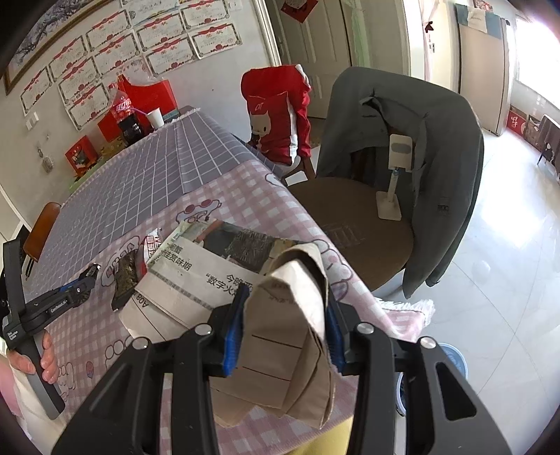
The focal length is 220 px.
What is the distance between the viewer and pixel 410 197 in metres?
0.520

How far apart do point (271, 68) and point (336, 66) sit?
1.331m

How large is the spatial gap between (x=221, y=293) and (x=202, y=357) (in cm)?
6.9

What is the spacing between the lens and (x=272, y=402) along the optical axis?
9.3 centimetres

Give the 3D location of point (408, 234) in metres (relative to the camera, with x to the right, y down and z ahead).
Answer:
(0.360, -0.002, 0.535)

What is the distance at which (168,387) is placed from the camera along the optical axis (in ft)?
0.398

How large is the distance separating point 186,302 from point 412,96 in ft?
1.933

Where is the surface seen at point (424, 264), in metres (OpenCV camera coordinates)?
(0.398, 0.081, 0.505)

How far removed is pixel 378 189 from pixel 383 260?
28.6 cm

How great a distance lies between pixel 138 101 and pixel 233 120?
2.159ft

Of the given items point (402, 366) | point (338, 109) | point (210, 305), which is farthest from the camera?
point (338, 109)

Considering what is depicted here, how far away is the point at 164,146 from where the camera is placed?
0.529m

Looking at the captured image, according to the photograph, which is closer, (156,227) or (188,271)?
(188,271)

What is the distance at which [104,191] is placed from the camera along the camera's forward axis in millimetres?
477

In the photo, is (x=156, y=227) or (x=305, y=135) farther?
(x=305, y=135)

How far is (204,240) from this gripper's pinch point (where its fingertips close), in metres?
0.071

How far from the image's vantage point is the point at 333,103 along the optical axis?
590 mm

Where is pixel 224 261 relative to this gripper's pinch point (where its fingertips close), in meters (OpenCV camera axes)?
(-0.041, -0.018, 0.019)

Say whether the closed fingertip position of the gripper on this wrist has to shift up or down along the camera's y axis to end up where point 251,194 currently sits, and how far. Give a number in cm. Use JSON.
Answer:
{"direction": "up", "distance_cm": 9.0}

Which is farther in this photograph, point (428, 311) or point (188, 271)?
point (428, 311)

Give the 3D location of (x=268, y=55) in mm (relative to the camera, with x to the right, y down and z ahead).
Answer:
(-83, -1160, 1037)

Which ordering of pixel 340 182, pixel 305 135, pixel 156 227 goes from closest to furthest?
pixel 156 227, pixel 340 182, pixel 305 135

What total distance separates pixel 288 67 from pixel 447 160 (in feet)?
2.205

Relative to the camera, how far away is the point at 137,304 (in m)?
0.117

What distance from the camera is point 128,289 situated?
0.658 ft

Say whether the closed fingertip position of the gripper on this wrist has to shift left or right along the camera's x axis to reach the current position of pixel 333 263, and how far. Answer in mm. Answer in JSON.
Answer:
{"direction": "right", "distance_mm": 44}

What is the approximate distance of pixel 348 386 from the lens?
11.9 centimetres
